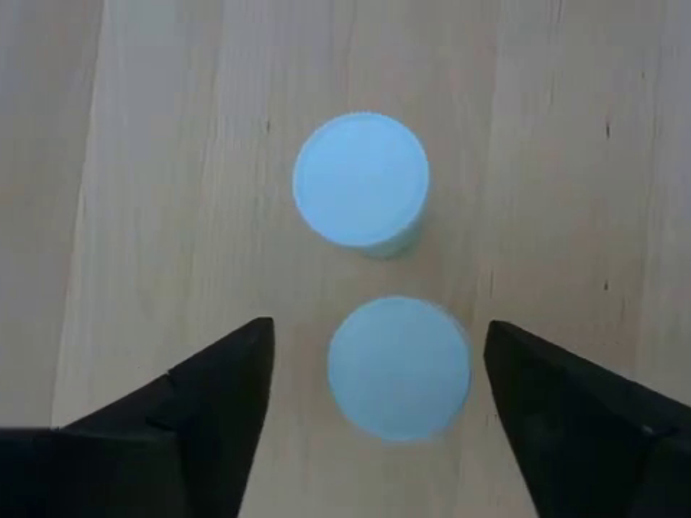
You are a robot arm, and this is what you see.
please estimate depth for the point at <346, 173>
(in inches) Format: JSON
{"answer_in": 3.6}

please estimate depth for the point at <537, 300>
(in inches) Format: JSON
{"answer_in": 5.6}

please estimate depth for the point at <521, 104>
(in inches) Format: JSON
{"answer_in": 5.8}

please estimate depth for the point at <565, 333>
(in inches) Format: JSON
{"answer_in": 5.5}

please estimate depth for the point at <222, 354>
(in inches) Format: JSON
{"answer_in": 3.3}

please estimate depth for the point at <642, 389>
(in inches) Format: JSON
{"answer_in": 2.8}

